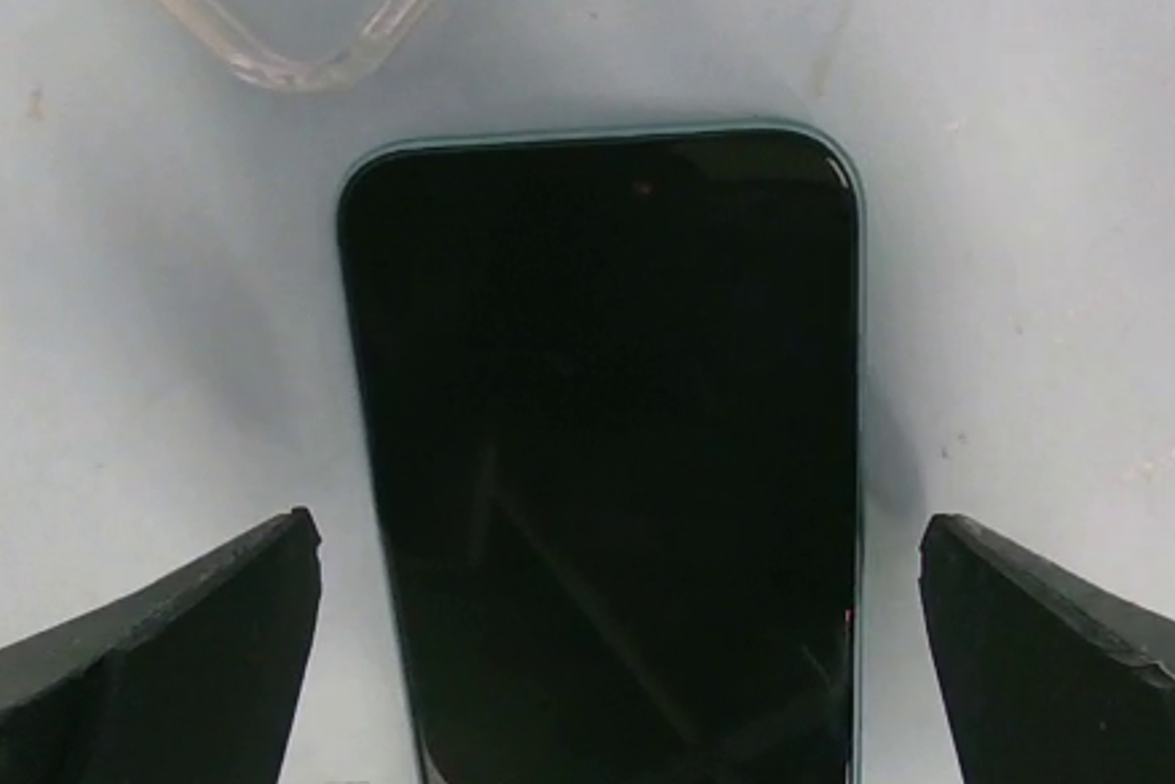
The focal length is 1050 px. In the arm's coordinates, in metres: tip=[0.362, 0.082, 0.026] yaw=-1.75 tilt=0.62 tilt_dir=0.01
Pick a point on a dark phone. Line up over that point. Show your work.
Dark phone: pixel (606, 330)
Where the gripper would land: (626, 525)
Offset right in the image ≈ -0.002 m
Offset up in the image ≈ 0.029 m
Image right, in the arm's axes = (cos(yaw), sin(yaw)) = (cos(-1.75), sin(-1.75)) = (-0.178, -0.984)
Image up, in the arm's axes = (-sin(yaw), cos(yaw)) = (0.984, -0.178)
Move = offset right * image right + offset up * image up = -0.002 * (-0.178, -0.984) + 0.029 * (0.984, -0.178) = (0.029, -0.003) m
Target = tip + move = (0.362, 0.082) + (0.029, -0.003) = (0.391, 0.079) m
Distance to move = sqrt(0.029^2 + (-0.003)^2) = 0.029 m
Lined up to begin with (within 0.02 m)? 0.029 >= 0.02, so no
